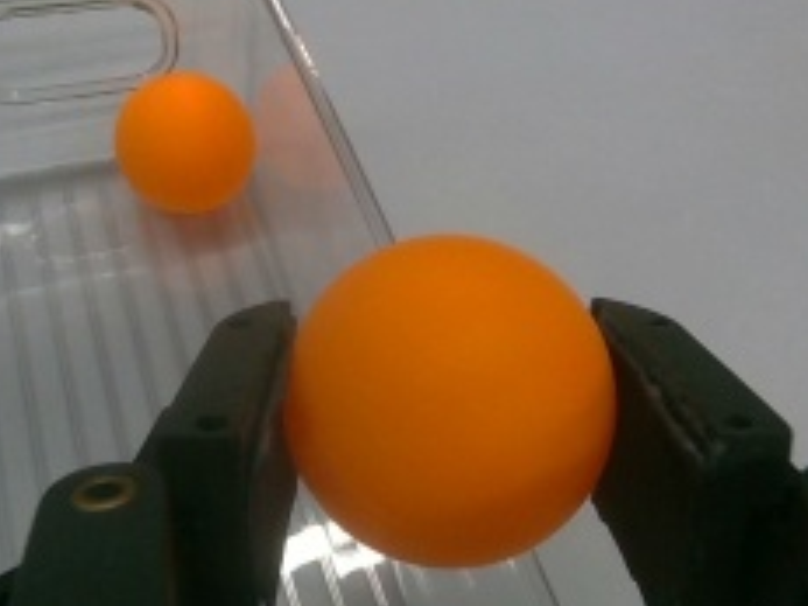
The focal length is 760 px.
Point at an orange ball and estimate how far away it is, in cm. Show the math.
Pixel: (183, 127)
Edges: (185, 71), (185, 211)
Apparent size = 211 − 71 = 140 px
True size ≈ 3.8 cm
Distance = focal length × true size ÷ apparent size = 760 × 3.8 ÷ 140 = 20.6 cm
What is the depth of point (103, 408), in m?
0.201
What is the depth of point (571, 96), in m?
0.293
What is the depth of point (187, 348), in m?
0.214
